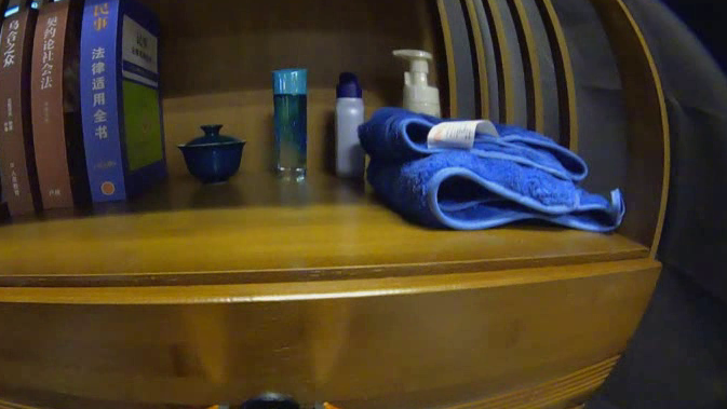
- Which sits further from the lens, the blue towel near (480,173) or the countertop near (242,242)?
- the blue towel
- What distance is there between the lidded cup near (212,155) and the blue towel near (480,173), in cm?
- 25.2 cm
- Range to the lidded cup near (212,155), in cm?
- 32.7 cm
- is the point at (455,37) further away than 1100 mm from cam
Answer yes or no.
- no
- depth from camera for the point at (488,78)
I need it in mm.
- 389 mm
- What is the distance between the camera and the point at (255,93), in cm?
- 44.3 cm
